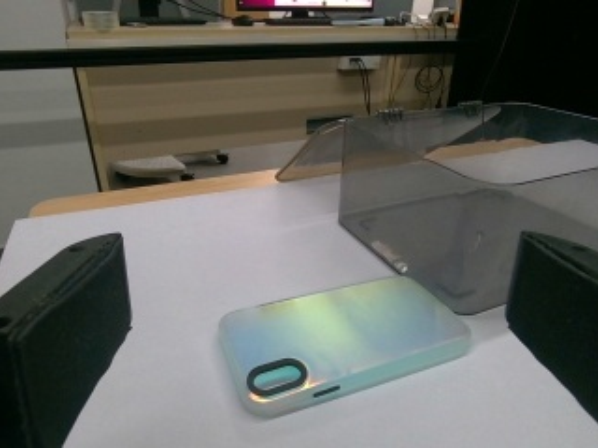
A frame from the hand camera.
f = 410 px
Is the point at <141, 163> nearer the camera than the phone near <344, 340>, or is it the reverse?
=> the phone near <344, 340>
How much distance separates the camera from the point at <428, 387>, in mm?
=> 231 mm
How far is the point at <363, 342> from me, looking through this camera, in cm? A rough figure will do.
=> 26 cm
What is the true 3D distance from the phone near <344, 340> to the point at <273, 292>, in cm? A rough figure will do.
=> 7 cm
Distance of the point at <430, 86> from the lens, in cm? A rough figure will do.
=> 178 cm
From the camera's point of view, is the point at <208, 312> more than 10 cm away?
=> yes
